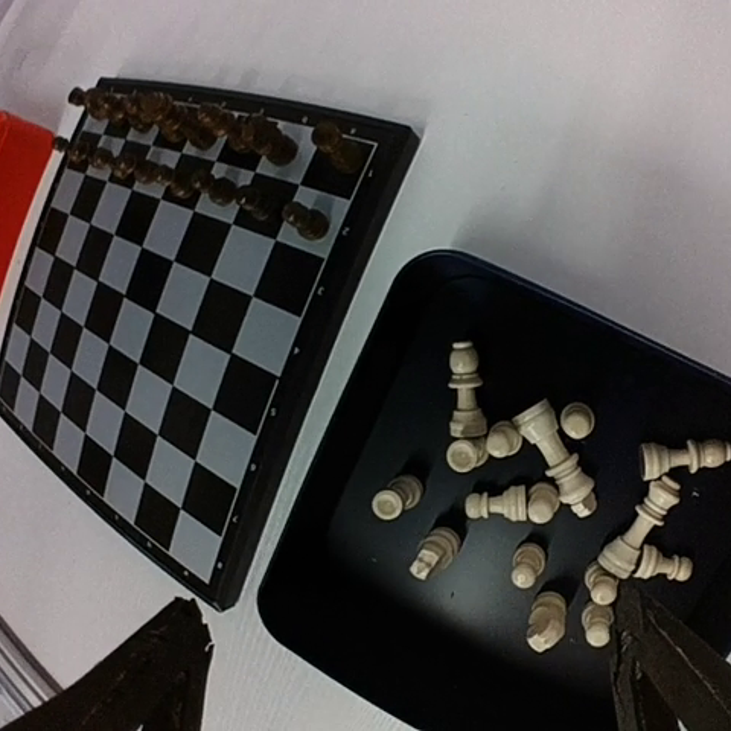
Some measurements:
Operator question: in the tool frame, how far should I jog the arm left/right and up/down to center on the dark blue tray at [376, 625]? It's 15 mm to the left and 134 mm down.
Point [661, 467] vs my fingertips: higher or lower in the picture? In the picture, point [661, 467] appears higher than the fingertips.
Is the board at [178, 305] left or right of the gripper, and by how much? From here, 129 mm to the left.
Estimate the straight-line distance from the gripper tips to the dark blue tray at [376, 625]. 166 mm from the fingertips.
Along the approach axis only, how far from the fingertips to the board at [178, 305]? Roughly 206 mm.
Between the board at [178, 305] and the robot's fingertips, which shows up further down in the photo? In the photo, the robot's fingertips appear further down.
